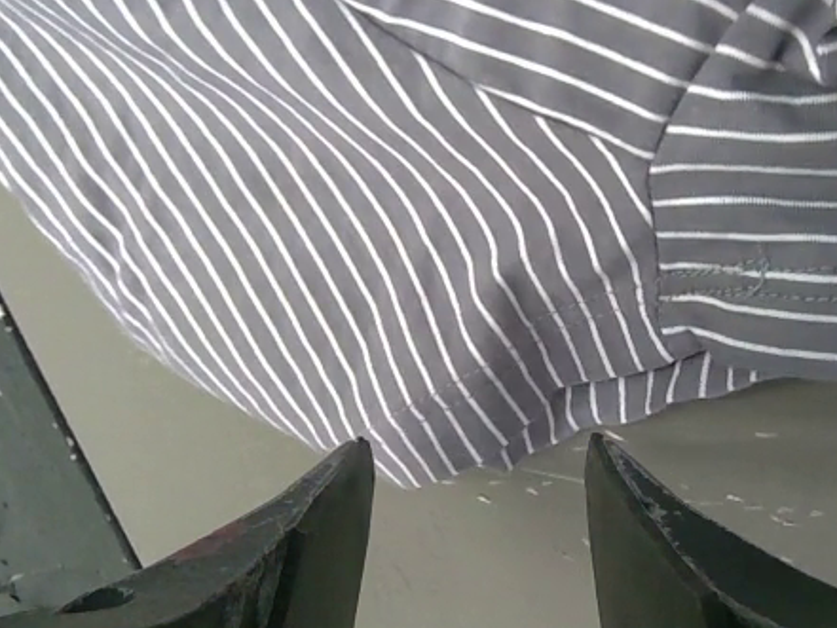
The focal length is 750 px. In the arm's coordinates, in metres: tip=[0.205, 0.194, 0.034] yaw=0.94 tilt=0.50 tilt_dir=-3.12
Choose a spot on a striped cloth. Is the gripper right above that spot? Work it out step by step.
Striped cloth: at (456, 179)
Going straight down, the gripper lands at: (505, 411)
Gap right in the image ≈ -0.012 m
Gap up in the image ≈ 0.050 m
Image right, in the arm's axes = (cos(yaw), sin(yaw)) = (cos(0.94), sin(0.94)) = (0.590, 0.808)
Image up, in the arm's axes = (-sin(yaw), cos(yaw)) = (-0.808, 0.590)
Move = gap right × image right + gap up × image up = -0.012 × (0.590, 0.808) + 0.050 × (-0.808, 0.590) = (-0.047, 0.020) m
New position = tip + move = (0.205, 0.194) + (-0.047, 0.020) = (0.158, 0.214) m
Distance to move = √((-0.047)² + 0.020²) = 0.051 m
Lined up (within 0.02 m)? 0.051 ≥ 0.02, so no
